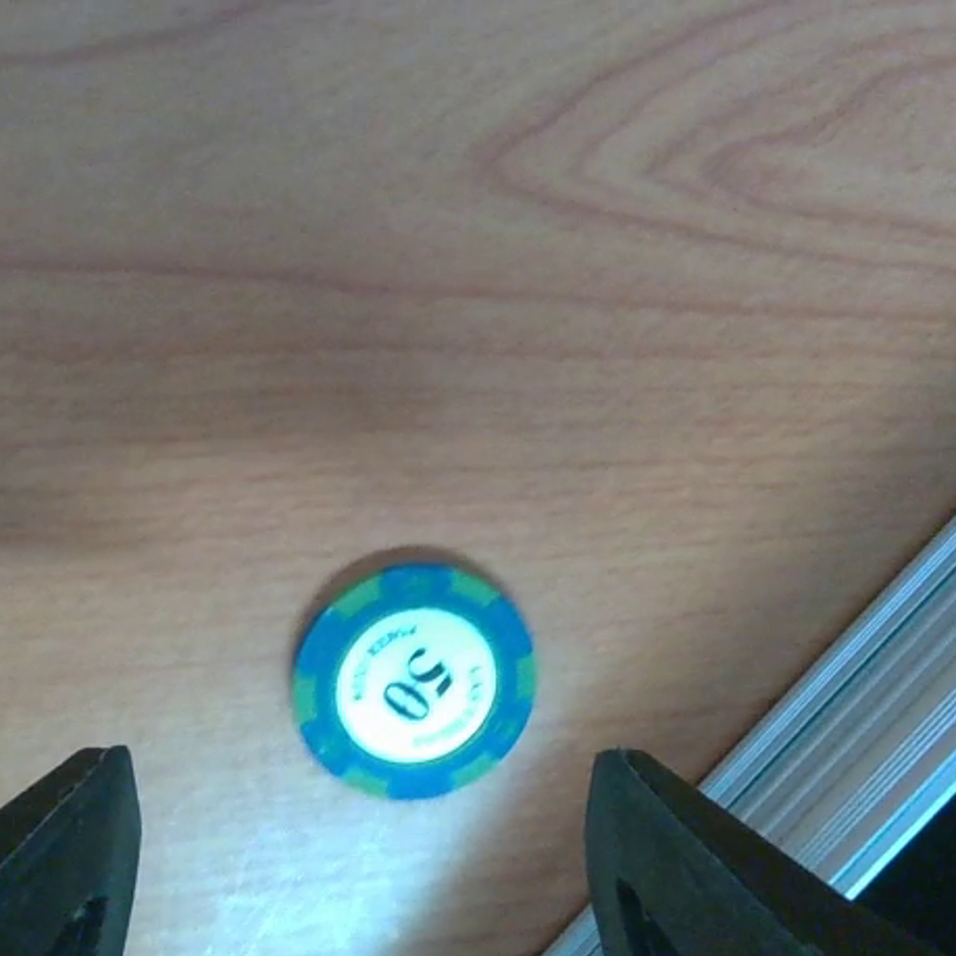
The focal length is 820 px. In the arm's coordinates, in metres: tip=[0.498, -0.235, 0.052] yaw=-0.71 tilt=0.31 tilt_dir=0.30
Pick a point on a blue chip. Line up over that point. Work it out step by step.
Blue chip: pixel (415, 675)
Going straight down, the gripper lands at: (328, 686)
Error right in the image ≈ 0.014 m
Error up in the image ≈ 0.001 m
Image right, in the arm's axes = (cos(yaw), sin(yaw)) = (cos(-0.71), sin(-0.71)) = (0.758, -0.652)
Image up, in the arm's axes = (-sin(yaw), cos(yaw)) = (0.652, 0.758)
Move = error right · image right + error up · image up = 0.014 · (0.758, -0.652) + 0.001 · (0.652, 0.758) = (0.011, -0.008) m
New position = tip + move = (0.498, -0.235) + (0.011, -0.008) = (0.509, -0.243) m
Distance to move = √(0.011² + (-0.008)²) = 0.014 m
Lined up to begin with (within 0.02 m)? 0.014 < 0.02, so yes
